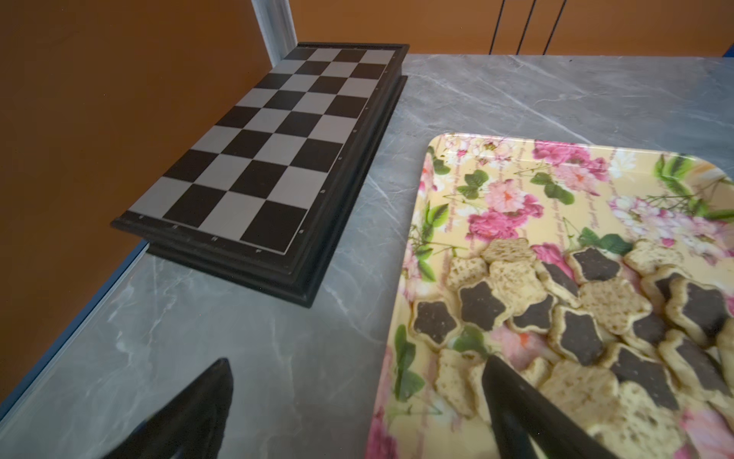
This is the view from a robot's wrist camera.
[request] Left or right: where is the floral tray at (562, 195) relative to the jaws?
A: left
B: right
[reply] B
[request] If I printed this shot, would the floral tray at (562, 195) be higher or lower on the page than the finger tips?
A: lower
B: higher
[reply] B
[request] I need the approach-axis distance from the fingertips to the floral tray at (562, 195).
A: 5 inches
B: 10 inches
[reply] A
